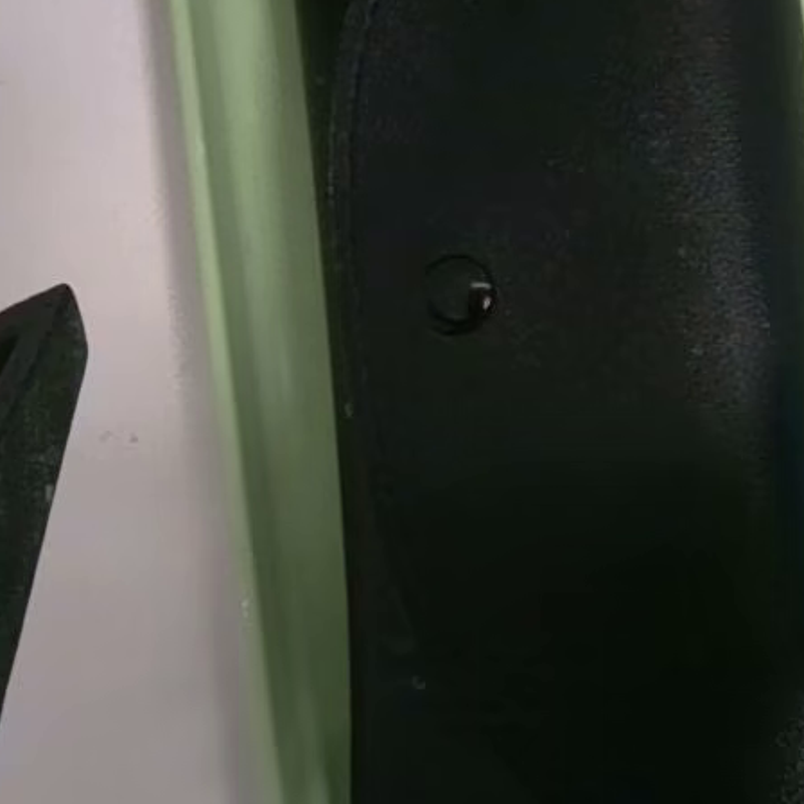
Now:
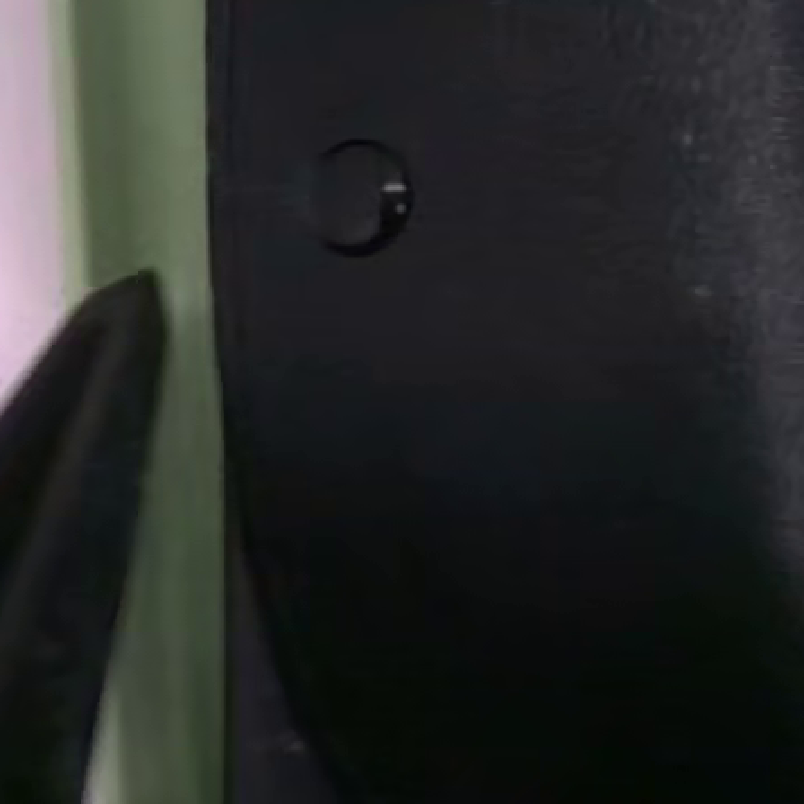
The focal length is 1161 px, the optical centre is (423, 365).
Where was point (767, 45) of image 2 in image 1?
[728, 191]
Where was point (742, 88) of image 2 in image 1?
[714, 219]
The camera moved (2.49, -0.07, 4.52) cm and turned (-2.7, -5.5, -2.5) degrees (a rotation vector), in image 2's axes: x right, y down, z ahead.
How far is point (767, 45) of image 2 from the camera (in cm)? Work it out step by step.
Same point in image 1: (728, 191)
Lens distortion: small
With the camera's turn undone = (728, 191) rotated by (2.7, 5.5, 2.5) degrees = (863, 145)
Parallax in y = 145 − 45 = 100 px
Pixels from centre = 145 − 365 = -220 px
Depth = (focal length × move down − pixels from centre × move ahead) ÷ parallax = (1161 × (-0.07) − (-220) × 4.52) ÷ 100 = (-81.27 − (-994.4)) ÷ 100 = 913.13 ÷ 100 = 9.1 cm
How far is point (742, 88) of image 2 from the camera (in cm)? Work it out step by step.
Same point in image 1: (714, 219)
Lens distortion: small
With the camera's turn undone = (714, 219) rotated by (2.7, 5.5, 2.5) degrees = (846, 174)
Parallax in x = 846 − 742 = 104 px
Pixels from centre = 846 − 423 = 423 px
Depth = (focal length × move right − pixels from centre × move ahead) ÷ parallax = (1161 × 2.49 − 423 × 4.52) ÷ 104 = (2890.89 − 1911.96) ÷ 104 = 978.93 ÷ 104 = 9.4 cm
